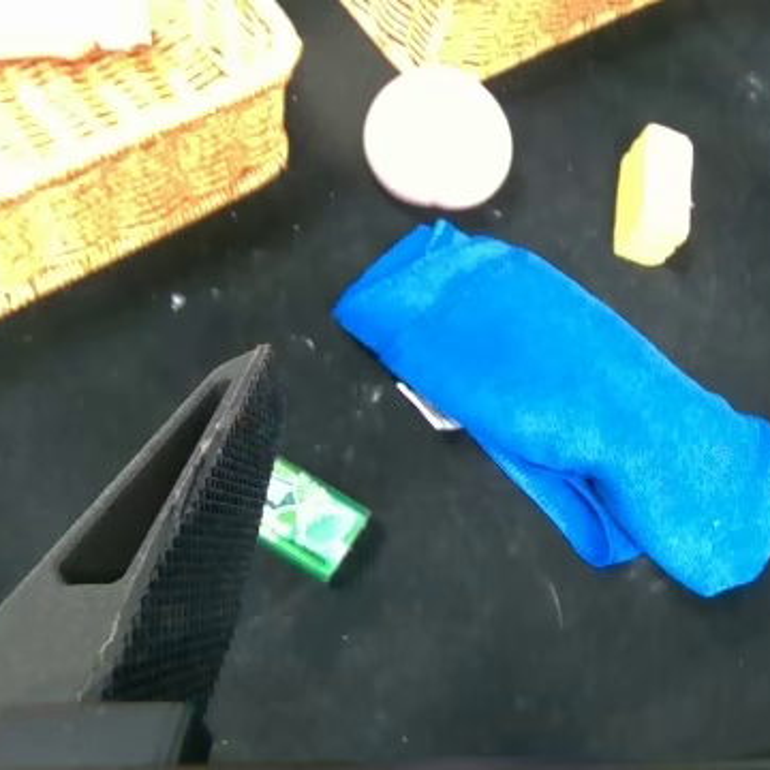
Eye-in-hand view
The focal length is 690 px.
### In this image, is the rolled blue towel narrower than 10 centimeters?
yes

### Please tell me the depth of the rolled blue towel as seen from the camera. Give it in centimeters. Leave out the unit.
26.6

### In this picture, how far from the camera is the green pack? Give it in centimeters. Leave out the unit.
25.4

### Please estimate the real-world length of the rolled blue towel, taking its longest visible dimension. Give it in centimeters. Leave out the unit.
19.9

